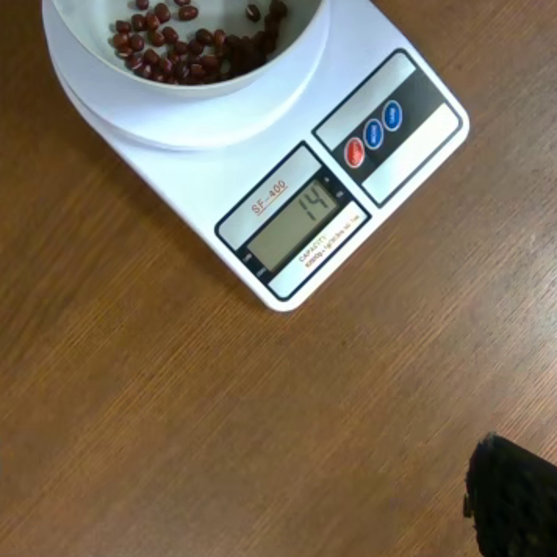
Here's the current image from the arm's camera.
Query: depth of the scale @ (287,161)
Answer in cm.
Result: 26.9 centimeters.
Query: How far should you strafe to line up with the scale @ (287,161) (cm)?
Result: Right by 2.6 centimeters.
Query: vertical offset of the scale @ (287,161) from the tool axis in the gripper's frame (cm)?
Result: Up by 1.0 centimeters.
